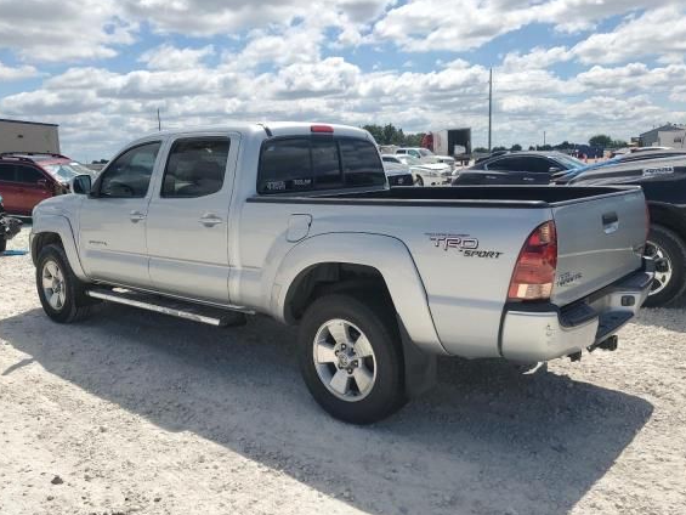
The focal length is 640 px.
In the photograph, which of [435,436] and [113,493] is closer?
[113,493]

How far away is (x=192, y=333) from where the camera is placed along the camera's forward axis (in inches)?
242

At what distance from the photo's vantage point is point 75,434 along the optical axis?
4061 millimetres

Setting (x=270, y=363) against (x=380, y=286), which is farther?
(x=270, y=363)

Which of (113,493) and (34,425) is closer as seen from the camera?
(113,493)

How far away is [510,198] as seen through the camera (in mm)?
5219

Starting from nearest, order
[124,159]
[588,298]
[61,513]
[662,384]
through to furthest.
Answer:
[61,513]
[588,298]
[662,384]
[124,159]

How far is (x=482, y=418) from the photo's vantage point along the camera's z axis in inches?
165

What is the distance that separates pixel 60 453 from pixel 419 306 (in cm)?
232

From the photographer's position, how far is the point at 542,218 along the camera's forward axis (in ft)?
10.6

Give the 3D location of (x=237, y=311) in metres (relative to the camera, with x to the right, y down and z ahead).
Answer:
(-0.79, 0.40, 4.75)

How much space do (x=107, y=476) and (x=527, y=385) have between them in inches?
114

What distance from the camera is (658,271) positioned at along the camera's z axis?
21.6ft

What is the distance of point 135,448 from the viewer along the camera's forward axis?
3856mm

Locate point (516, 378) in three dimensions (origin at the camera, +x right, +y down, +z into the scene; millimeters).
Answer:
(1293, 900, 4771)

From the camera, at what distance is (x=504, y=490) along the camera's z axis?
10.9 feet

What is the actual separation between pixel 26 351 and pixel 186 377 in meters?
1.78

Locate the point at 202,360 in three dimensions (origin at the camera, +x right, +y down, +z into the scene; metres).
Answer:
(-1.20, 0.87, 5.41)

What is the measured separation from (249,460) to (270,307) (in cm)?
112

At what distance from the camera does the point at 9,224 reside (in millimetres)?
11372

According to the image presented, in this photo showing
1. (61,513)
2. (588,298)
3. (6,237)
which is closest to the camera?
(61,513)

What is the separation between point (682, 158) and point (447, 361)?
4.38 m

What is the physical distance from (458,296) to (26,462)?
268cm
